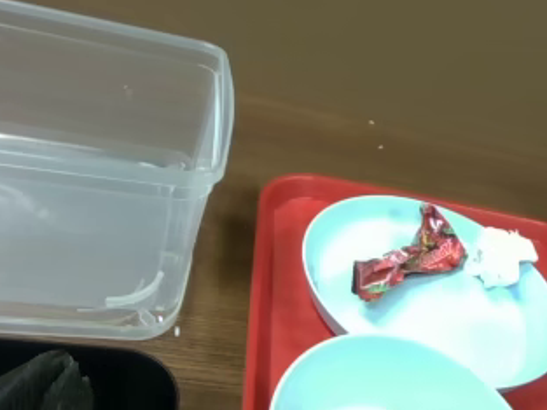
[request] What's the distance from my viewpoint to the spot at pixel column 392, row 2? Answer in cm.
[reply] 55.2
[request] At what distance from the camera does the spot at pixel column 243, row 129 appear? Answer in cm.
[reply] 53.7
[request] Given the spot at pixel column 338, row 18 and the spot at pixel column 107, row 327, return the one farther from the camera.
[reply] spot at pixel column 338, row 18
[request] How far does the camera sit from the spot at pixel column 338, row 225? Answer in cm.
[reply] 41.8
[request] Pick the nearer of the spot at pixel column 238, row 96 and the spot at pixel column 95, row 274.
[reply] spot at pixel column 95, row 274
[request] Distance from the spot at pixel column 95, row 274 to the spot at pixel column 338, row 225? Answer in cm.
[reply] 16.9
[request] How much is the distance from the spot at pixel column 238, row 96 to the spot at pixel column 338, row 18? Answer in cm.
[reply] 13.0
